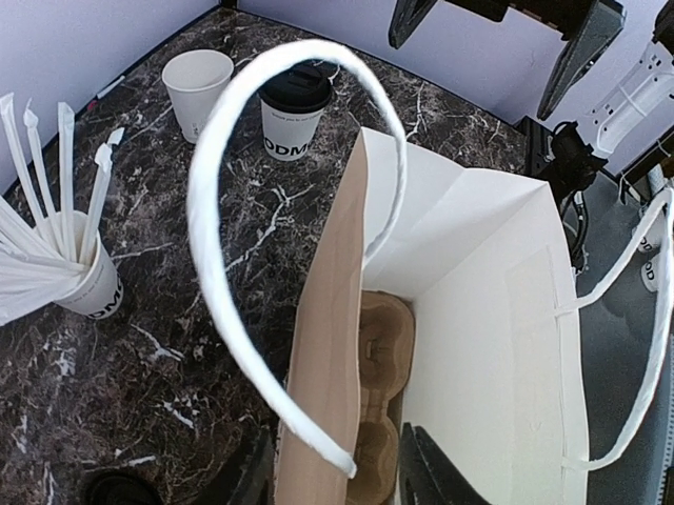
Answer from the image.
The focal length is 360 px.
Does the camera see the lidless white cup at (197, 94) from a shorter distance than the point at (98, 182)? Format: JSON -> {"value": false}
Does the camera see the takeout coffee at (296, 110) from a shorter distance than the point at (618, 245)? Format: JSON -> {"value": true}
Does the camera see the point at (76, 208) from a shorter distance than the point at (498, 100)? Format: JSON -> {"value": true}
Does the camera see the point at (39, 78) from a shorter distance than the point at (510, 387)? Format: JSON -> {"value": false}
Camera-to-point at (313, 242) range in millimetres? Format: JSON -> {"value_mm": 436}
